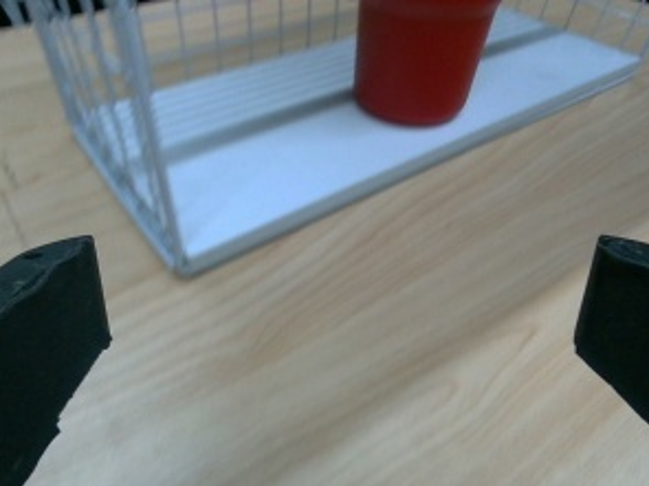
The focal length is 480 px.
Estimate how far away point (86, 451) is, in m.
0.16
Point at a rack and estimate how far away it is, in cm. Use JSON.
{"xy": [282, 188], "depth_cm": 24.5}
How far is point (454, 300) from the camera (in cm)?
21.5
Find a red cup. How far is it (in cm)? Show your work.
Pixel: (419, 56)
Opposite edges: (357, 63), (478, 63)
Size in the image = 478 - 357 = 121 px
Actual size ≈ 6.8 cm
Depth = focal length × actual size / size in the image = 480 × 6.8 / 121 = 27.0 cm
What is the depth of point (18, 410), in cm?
6.5
